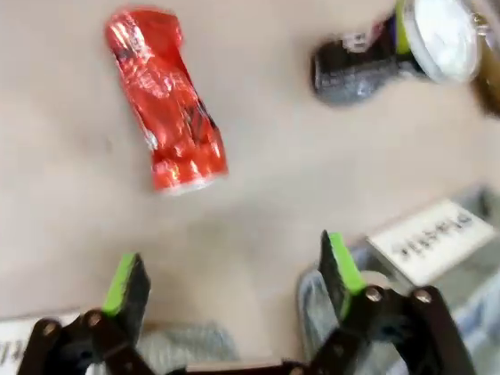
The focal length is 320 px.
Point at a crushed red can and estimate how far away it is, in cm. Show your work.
Pixel: (145, 40)
Endpoints: (133, 107), (193, 88)
Apparent size = sqrt((193 - 133)**2 + (107 - 88)**2) = 63 px
Real size ~ 4.1 cm
Distance = focal length * real size / apparent size = 320 * 4.1 / 63 = 20.8 cm
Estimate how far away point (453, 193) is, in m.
0.280
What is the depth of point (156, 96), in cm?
19.6
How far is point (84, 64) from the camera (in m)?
0.224
